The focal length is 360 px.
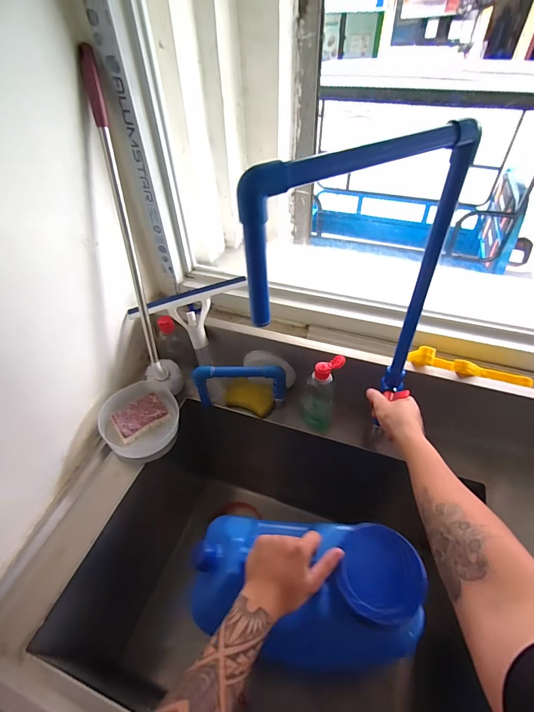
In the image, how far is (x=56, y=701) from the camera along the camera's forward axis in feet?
1.468

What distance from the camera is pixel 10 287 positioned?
491 millimetres

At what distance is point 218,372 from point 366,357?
0.906ft

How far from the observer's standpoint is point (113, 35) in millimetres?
494

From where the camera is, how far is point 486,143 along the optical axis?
2.074 meters

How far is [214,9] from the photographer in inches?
25.10

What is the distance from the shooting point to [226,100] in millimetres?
745

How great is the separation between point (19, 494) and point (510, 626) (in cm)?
64.1

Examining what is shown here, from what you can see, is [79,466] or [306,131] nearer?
[79,466]

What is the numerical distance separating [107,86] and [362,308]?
0.566 m

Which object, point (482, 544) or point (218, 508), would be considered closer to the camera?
point (482, 544)

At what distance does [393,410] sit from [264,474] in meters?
0.575

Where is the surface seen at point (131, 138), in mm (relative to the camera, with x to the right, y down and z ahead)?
(-223, -359, 585)

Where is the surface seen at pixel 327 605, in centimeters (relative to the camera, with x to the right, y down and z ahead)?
(8.3, 33.8, 48.2)

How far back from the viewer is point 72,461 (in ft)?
2.094

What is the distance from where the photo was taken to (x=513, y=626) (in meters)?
0.276

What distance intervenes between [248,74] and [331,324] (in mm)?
572

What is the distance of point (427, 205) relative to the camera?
2319mm

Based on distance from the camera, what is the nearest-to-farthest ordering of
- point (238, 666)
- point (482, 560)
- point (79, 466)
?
point (482, 560) < point (238, 666) < point (79, 466)

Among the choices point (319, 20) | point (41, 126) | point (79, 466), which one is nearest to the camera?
point (41, 126)

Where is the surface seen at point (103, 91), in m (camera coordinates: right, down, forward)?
(-0.247, -0.401, 0.537)

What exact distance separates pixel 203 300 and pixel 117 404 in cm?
26.1
